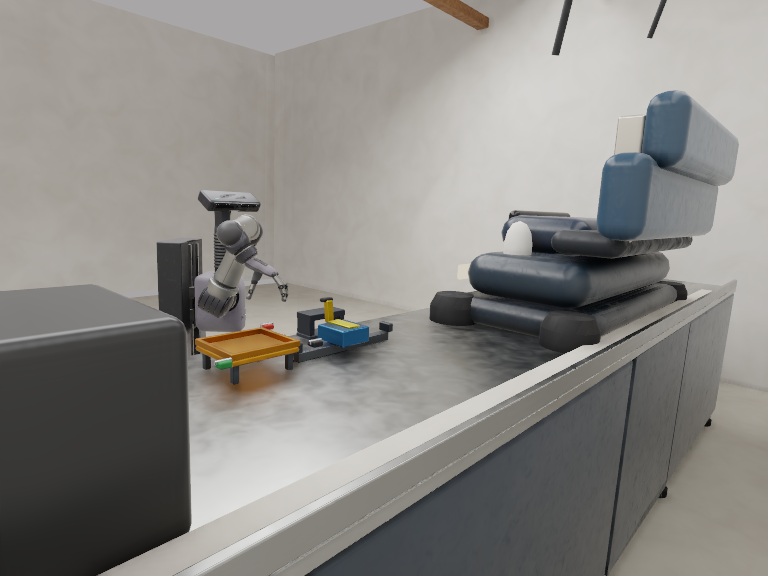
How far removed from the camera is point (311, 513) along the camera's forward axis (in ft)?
1.89

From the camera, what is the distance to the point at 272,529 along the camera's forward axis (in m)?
0.54

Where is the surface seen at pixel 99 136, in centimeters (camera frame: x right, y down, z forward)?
(-358.5, -190.9, 611.5)

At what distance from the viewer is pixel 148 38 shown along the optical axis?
20.885 ft

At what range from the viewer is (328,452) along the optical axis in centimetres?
81.7

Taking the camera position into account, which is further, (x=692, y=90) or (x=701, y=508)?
(x=692, y=90)

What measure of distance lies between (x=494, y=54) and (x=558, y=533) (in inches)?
197.18

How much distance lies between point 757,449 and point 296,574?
329.1 centimetres

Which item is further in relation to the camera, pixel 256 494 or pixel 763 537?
pixel 763 537

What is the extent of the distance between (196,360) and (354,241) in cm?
563.2

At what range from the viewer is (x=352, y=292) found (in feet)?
22.78

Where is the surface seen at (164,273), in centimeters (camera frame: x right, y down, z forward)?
(-77.8, -5.1, 172.0)

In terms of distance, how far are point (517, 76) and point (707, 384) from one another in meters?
3.52

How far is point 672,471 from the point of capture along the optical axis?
2.34 m

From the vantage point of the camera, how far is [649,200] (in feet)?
4.62

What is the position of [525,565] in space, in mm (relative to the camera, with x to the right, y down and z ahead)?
(322, 632, 1105)

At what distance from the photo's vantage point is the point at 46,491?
46.4cm

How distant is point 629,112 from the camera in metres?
4.29

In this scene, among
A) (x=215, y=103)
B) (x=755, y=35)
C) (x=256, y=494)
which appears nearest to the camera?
(x=256, y=494)

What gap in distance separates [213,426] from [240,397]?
13.8 cm

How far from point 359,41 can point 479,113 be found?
2.21 m

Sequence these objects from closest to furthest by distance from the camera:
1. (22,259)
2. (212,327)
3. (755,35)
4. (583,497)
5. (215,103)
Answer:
(583,497)
(212,327)
(755,35)
(22,259)
(215,103)

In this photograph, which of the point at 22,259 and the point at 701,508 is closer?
the point at 701,508
